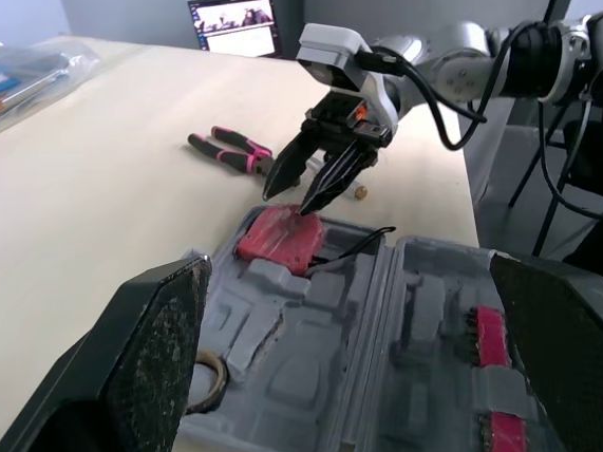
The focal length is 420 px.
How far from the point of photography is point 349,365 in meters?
0.240

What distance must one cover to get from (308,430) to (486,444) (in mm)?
89

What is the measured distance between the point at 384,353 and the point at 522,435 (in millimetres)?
81

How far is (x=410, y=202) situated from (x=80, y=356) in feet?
1.202

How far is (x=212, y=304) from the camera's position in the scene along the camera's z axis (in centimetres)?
28.5

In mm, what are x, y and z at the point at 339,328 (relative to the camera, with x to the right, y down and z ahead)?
(25, 65, 264)

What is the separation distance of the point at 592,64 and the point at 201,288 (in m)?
0.348

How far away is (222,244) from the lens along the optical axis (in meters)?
0.345

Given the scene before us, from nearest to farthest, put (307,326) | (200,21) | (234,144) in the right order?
(307,326) < (234,144) < (200,21)

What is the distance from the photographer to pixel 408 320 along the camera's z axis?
273 millimetres

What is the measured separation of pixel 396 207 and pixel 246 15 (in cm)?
85.9

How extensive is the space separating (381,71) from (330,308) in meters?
0.170

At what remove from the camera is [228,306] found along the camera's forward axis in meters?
0.283

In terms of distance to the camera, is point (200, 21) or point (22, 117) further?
point (200, 21)

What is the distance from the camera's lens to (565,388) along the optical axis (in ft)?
0.235

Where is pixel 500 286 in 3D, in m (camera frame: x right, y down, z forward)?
(0.048, 0.015, 0.099)

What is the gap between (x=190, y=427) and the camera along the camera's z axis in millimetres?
220

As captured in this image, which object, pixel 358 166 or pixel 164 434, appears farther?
pixel 358 166

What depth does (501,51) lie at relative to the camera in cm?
32.3

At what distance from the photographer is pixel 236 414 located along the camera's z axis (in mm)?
223

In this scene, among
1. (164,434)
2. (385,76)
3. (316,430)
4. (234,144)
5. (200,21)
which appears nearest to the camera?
(164,434)

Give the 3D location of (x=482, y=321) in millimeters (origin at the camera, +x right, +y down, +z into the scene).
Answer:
(115, 61, 261)

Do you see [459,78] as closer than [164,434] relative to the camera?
No
